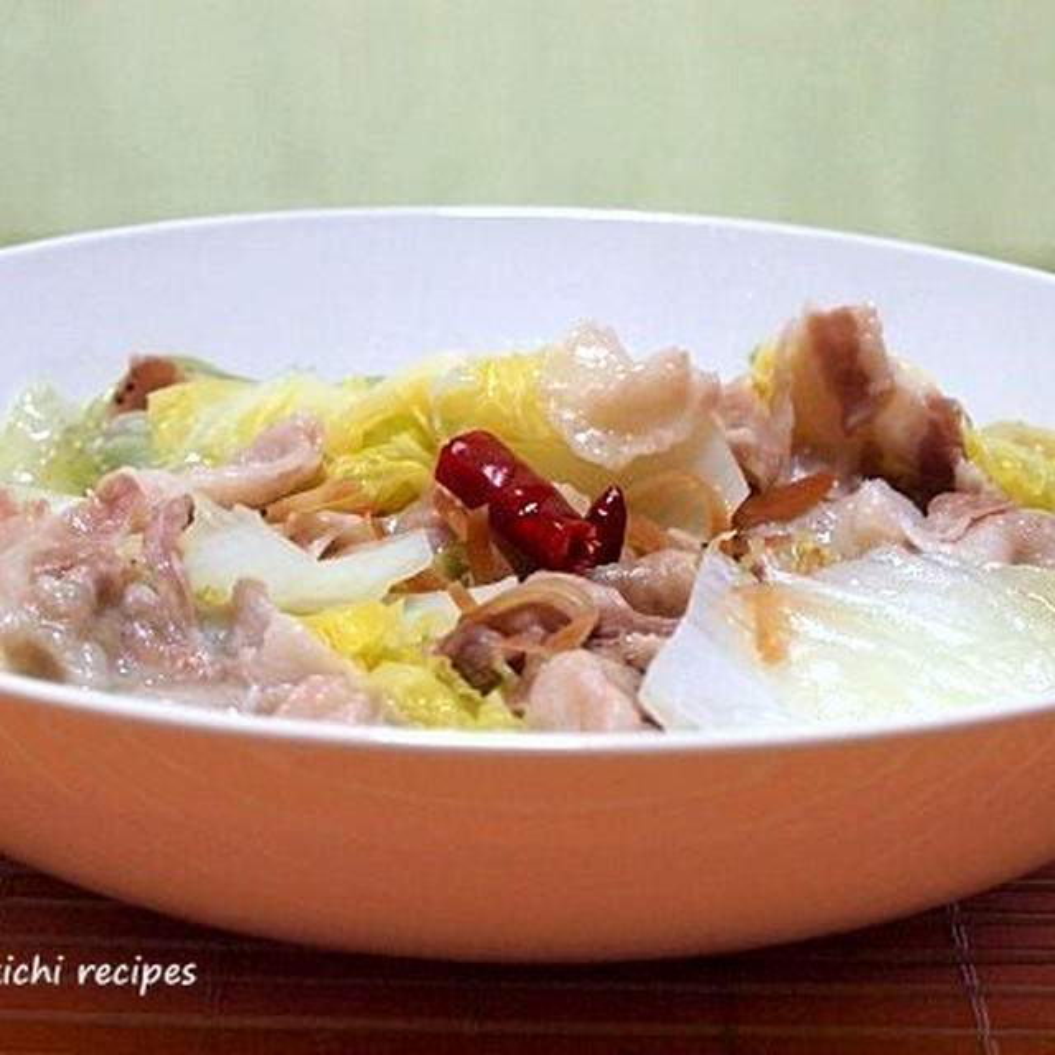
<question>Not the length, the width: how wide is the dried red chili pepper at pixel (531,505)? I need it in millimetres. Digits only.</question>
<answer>13</answer>
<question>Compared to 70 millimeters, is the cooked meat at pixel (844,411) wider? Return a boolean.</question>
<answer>False</answer>
